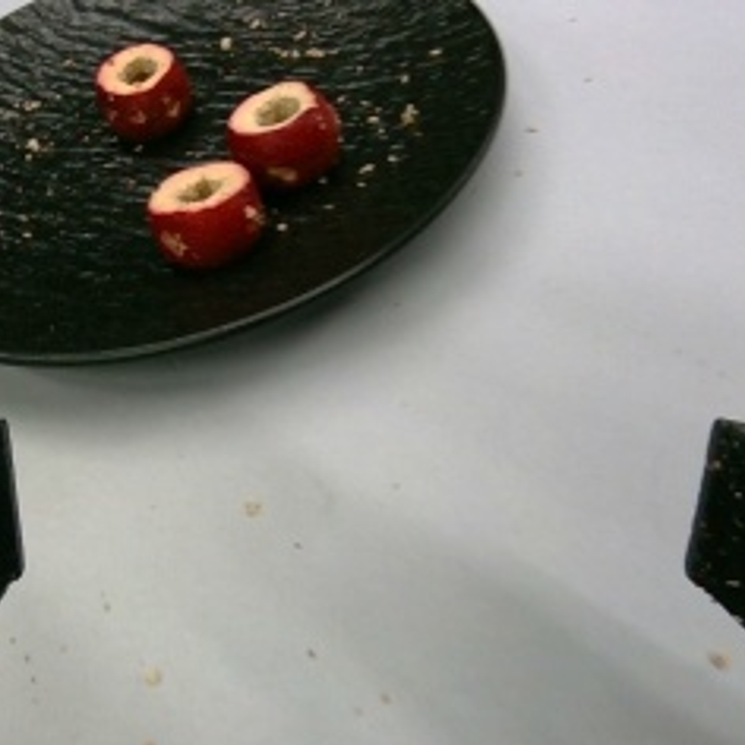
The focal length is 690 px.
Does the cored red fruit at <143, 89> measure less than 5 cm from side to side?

yes

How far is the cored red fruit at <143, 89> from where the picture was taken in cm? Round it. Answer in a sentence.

It's 21 cm away.

